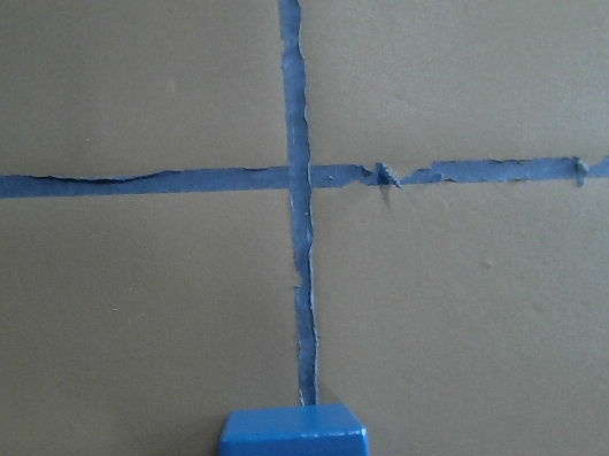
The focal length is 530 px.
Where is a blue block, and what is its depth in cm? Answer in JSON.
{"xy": [300, 437], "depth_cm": 17.8}
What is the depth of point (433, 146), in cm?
23.8
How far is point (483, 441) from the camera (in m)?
0.231
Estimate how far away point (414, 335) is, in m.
0.232
